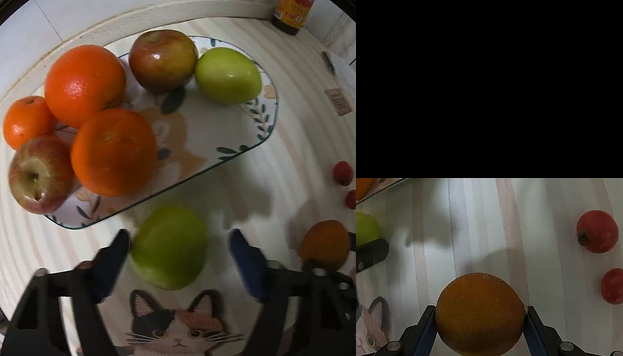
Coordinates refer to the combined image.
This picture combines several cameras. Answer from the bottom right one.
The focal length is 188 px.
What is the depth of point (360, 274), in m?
0.189
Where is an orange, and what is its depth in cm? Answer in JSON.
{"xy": [479, 316], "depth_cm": 8.9}
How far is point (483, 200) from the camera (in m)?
0.152
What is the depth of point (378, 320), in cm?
17.9
